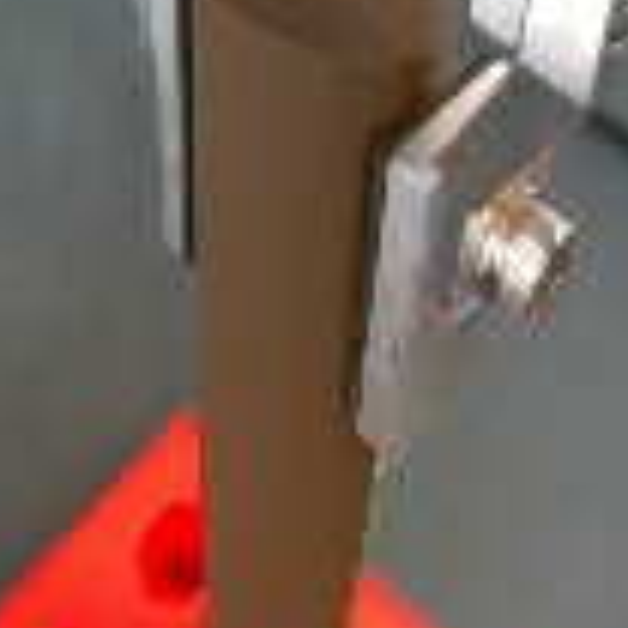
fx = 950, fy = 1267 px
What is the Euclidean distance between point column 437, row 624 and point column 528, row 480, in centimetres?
8.4 centimetres

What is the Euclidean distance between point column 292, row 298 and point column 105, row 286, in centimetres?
32.4 centimetres

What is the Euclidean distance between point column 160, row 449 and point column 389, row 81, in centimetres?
32.3 centimetres

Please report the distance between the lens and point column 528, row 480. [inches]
19.1 inches

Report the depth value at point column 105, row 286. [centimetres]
44.8 centimetres

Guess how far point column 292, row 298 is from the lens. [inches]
5.4 inches

